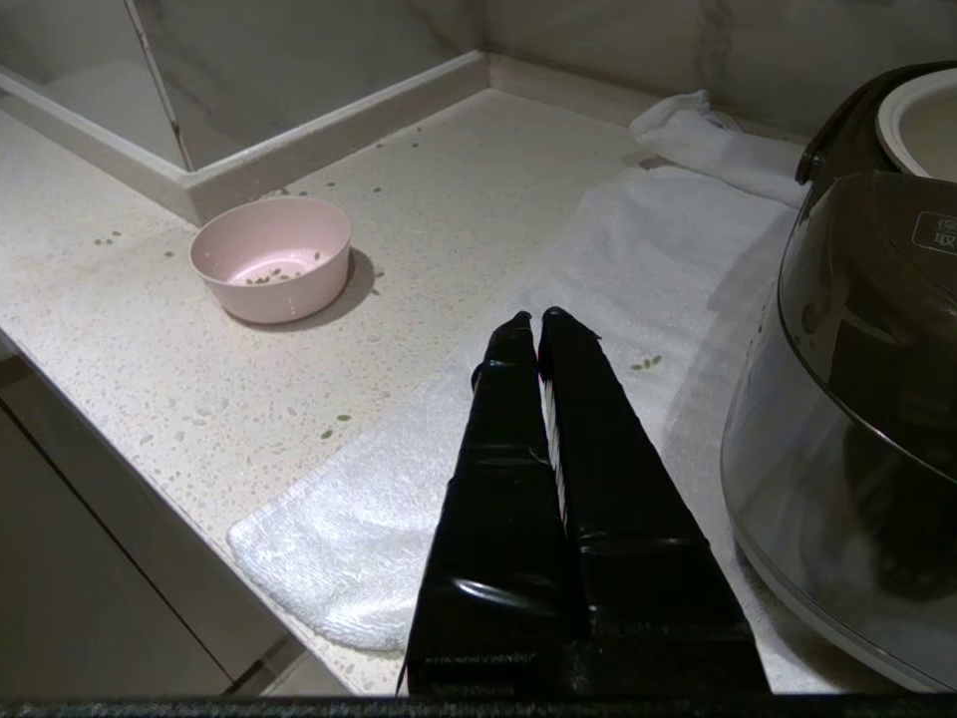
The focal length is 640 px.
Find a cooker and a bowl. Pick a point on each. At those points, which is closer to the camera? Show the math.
Cooker: pixel (929, 399), depth ≈ 17.5 cm
Bowl: pixel (271, 261), depth ≈ 53.1 cm
Compare the depths: 17.5 < 53.1
Closer: cooker
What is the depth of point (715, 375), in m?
0.417
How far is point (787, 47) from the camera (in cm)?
58.1
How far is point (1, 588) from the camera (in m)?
0.617
